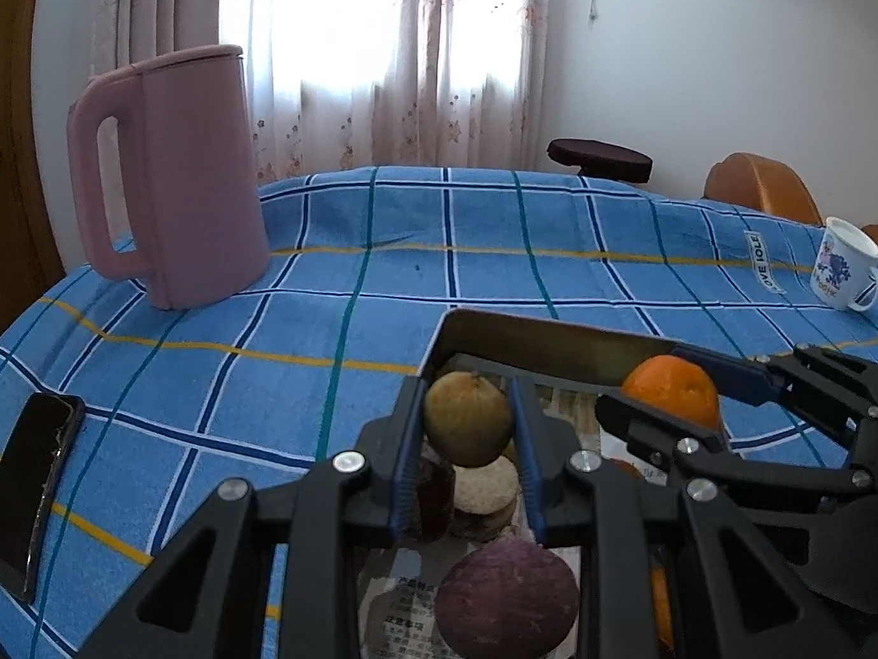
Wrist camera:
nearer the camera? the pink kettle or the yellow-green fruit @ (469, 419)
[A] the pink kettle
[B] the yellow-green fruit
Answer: B
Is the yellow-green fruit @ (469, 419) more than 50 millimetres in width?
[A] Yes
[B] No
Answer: B
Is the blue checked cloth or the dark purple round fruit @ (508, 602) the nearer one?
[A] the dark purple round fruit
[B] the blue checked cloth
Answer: A
